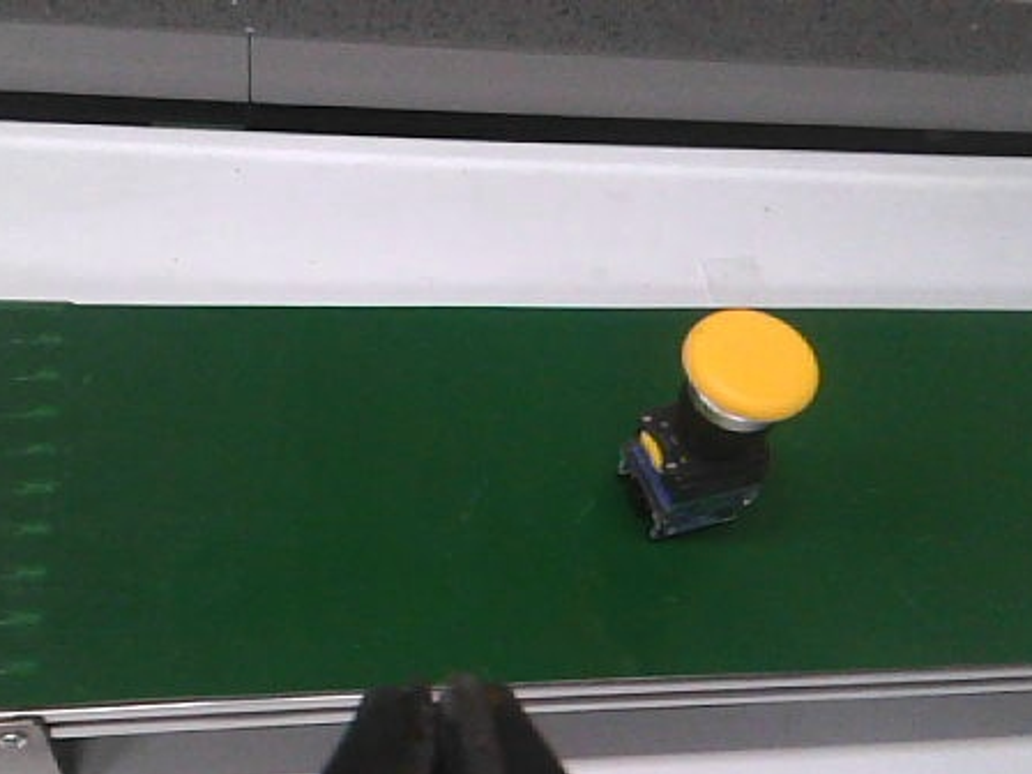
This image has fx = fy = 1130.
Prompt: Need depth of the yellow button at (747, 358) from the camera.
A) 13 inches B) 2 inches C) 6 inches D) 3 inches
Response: A)

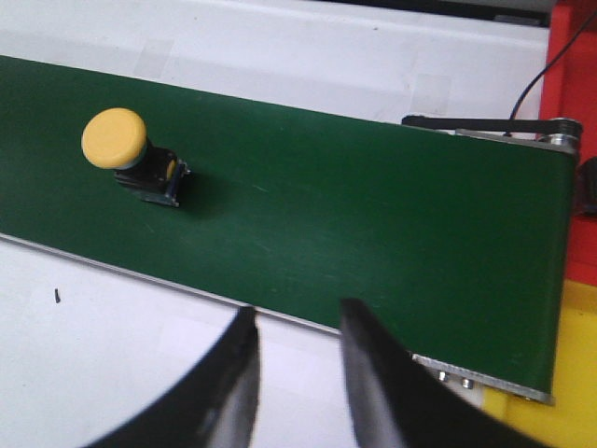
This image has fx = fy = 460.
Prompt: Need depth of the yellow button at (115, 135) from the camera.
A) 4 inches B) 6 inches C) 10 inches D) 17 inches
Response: C)

